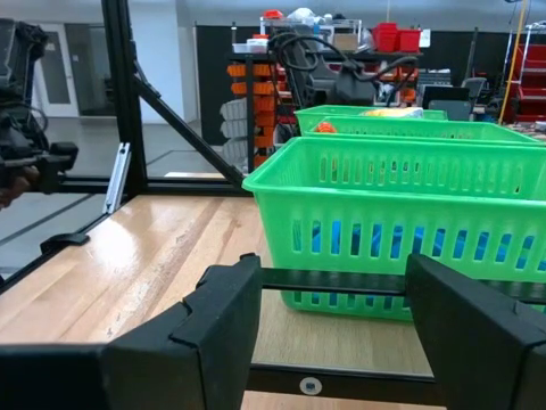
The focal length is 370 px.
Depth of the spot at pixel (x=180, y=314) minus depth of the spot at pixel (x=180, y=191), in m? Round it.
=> about -0.73 m
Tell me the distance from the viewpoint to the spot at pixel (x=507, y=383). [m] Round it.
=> about 0.06 m
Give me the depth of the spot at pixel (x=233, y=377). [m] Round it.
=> about 0.08 m
